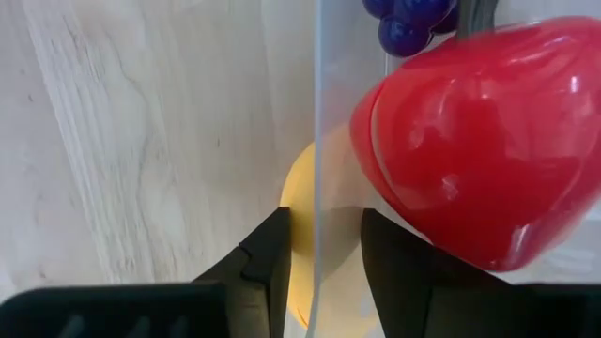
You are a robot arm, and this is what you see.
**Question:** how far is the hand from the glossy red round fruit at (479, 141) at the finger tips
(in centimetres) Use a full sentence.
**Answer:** Right now, the glossy red round fruit at (479, 141) is 5.7 cm from the gripper tips.

